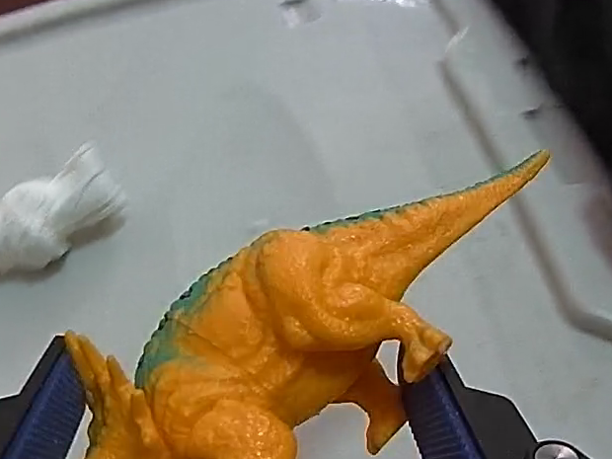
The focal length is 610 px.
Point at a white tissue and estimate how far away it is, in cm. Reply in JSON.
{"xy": [27, 228], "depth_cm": 24.4}
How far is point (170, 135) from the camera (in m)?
0.300
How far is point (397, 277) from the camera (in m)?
0.107
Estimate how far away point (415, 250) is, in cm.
10.9
